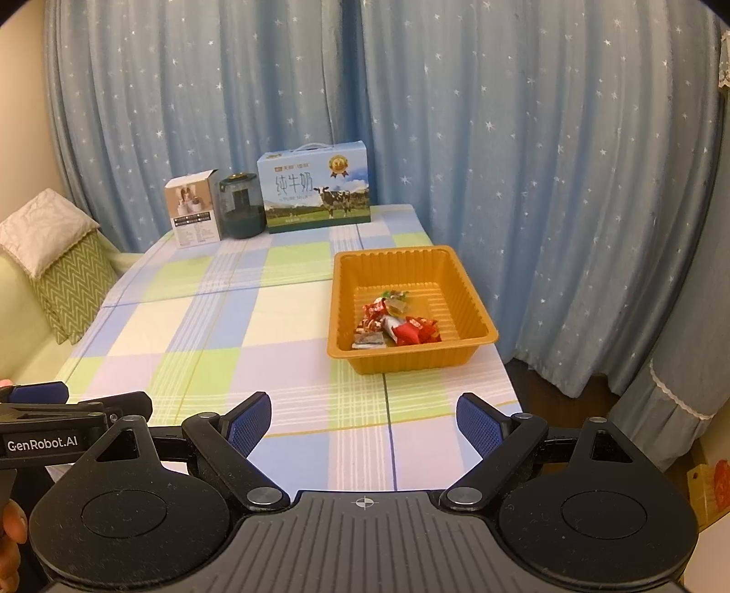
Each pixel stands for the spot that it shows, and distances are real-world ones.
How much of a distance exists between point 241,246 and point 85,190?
4.082 ft

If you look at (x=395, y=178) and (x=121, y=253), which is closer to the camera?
(x=395, y=178)

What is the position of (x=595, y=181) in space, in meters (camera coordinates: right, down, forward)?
(0.726, -0.421, 0.834)

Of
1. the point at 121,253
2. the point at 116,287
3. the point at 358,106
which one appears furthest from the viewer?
the point at 121,253

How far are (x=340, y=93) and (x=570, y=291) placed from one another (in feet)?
3.322

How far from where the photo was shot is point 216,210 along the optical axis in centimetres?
83.3

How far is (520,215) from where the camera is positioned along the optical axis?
3.226 feet

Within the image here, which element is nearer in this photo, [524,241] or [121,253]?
[524,241]

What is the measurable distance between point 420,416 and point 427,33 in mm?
954

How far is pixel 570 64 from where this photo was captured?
0.645 meters

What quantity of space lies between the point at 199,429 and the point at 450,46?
1.029 meters

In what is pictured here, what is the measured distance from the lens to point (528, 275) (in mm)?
1139

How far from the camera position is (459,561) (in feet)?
0.134

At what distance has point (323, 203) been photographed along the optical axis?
841 millimetres

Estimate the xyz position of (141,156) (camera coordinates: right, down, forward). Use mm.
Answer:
(-962, -691, 1137)

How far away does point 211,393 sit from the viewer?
44.8 centimetres

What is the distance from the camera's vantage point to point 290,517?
0.168ft

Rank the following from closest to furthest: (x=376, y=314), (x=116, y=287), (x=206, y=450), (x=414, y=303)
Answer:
(x=206, y=450) < (x=376, y=314) < (x=414, y=303) < (x=116, y=287)

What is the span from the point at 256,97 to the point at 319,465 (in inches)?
42.17

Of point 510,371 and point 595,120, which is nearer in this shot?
point 595,120

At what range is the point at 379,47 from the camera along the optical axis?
727 mm

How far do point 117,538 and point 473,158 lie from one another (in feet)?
3.486

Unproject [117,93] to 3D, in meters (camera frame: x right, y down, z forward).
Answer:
(-1.051, -0.951, 0.940)
